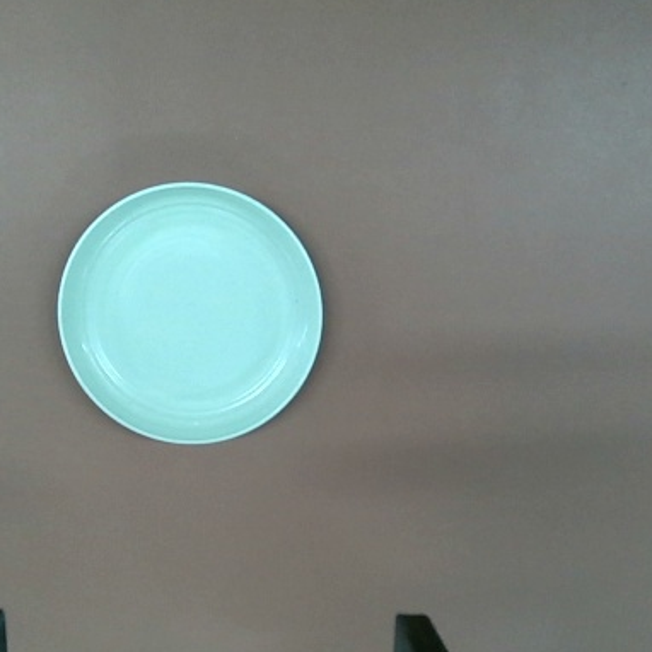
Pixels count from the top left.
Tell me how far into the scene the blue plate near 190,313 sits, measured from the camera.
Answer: 0.515 metres
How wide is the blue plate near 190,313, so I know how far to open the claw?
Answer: 0.198 metres
